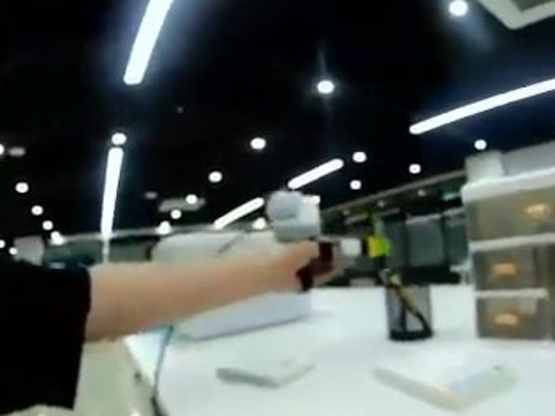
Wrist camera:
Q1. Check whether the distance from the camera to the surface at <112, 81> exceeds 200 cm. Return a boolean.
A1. True

